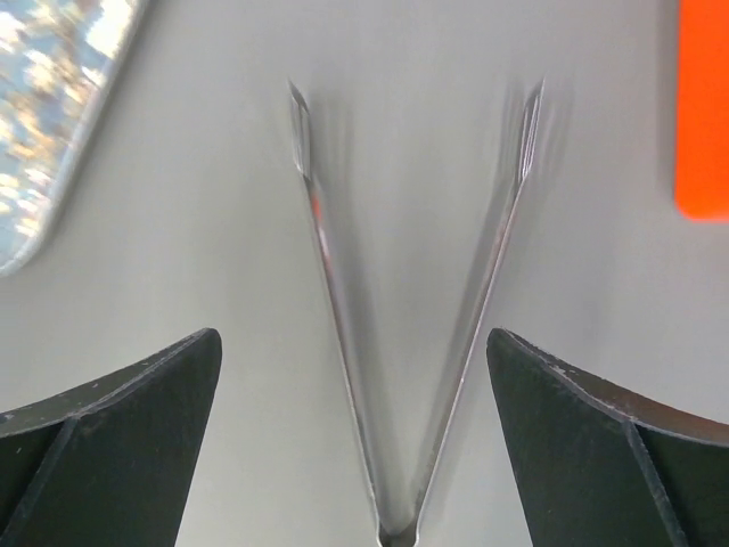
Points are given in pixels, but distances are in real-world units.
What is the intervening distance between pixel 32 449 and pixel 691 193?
0.296 m

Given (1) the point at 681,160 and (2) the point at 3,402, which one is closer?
(1) the point at 681,160

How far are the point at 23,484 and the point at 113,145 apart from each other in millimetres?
277

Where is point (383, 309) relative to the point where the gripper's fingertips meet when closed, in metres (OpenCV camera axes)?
(0.015, -0.001, 0.116)

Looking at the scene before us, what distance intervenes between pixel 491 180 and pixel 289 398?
177 mm

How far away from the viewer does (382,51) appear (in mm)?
271

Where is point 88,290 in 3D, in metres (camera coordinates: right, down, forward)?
(-0.178, 0.008, 0.285)

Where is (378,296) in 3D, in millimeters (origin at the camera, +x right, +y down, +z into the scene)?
(9, 12, 266)

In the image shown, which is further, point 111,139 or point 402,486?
point 111,139

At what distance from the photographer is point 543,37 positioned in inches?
10.34

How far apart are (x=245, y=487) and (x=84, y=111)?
0.854 ft

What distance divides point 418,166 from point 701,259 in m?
0.168

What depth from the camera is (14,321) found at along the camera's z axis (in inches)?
11.38

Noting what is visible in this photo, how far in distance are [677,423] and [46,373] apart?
1.103ft

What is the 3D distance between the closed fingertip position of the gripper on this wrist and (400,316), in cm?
11.8

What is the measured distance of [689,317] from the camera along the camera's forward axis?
24.9cm

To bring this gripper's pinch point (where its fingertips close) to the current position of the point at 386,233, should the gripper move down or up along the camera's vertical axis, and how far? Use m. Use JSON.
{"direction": "up", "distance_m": 0.046}

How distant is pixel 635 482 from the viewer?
71 mm

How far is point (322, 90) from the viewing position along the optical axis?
0.274m

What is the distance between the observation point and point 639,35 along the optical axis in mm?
257

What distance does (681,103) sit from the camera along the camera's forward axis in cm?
24.9

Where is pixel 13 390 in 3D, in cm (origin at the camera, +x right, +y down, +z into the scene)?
(-22.9, 7.4, 28.8)

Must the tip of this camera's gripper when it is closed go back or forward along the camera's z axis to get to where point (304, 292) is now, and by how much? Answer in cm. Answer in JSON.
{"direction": "forward", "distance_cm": 12.2}

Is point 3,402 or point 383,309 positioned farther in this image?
point 3,402

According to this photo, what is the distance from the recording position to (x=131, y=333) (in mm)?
281
